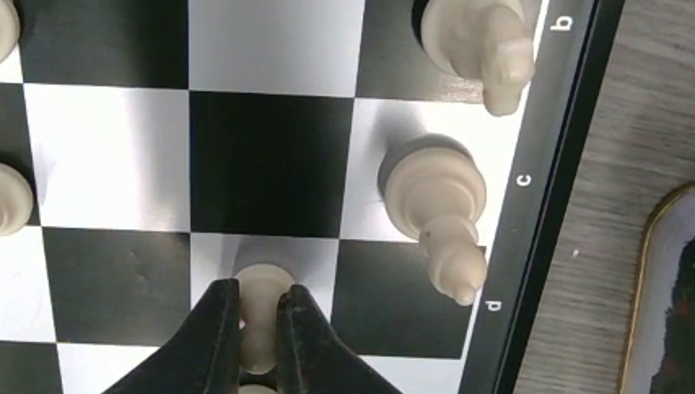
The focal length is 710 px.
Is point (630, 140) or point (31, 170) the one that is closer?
point (31, 170)

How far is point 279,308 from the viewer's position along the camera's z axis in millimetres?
131

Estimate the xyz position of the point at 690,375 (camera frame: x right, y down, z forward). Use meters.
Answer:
(0.074, 0.039, 0.161)

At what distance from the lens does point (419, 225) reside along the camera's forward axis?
0.134 m

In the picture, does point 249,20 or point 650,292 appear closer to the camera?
point 249,20

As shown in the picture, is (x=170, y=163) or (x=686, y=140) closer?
(x=170, y=163)

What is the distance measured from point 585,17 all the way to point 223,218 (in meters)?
0.079

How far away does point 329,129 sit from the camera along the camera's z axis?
0.453 ft

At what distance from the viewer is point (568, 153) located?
14.7cm

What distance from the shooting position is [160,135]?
13.6 cm

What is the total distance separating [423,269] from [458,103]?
0.038m

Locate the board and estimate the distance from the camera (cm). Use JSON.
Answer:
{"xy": [109, 152], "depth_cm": 13.6}

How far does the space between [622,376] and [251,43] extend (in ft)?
0.449

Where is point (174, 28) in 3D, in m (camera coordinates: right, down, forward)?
(-0.032, -0.031, 0.126)

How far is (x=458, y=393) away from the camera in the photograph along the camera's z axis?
17.4 centimetres

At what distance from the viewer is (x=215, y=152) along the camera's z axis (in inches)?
5.44

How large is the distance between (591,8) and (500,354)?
0.080 metres

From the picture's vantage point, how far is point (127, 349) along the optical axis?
0.522ft
